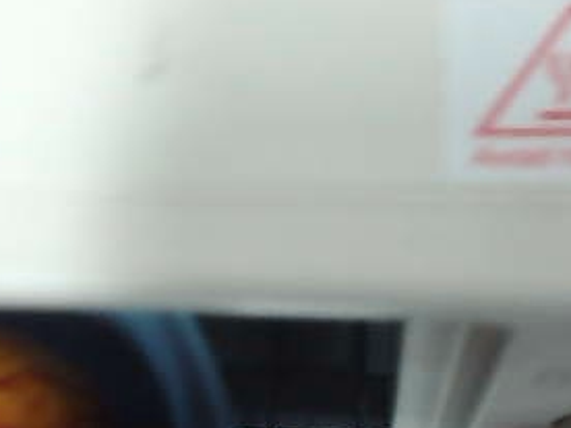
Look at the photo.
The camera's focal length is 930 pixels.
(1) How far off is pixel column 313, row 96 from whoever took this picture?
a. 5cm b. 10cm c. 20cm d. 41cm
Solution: b. 10cm
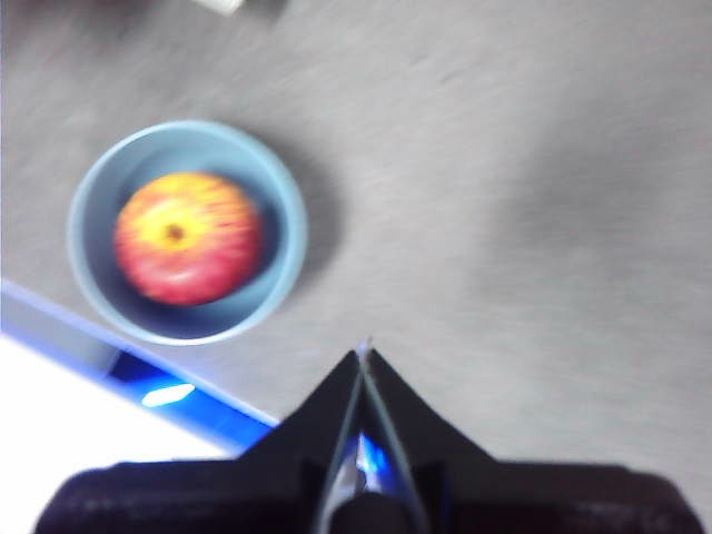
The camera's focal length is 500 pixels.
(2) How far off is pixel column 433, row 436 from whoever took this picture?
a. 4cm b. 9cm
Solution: b. 9cm
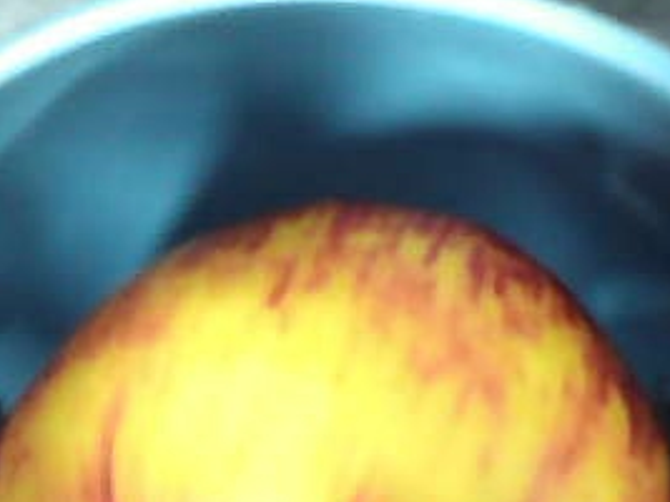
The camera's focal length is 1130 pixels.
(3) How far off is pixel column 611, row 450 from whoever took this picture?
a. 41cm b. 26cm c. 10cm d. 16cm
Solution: c. 10cm
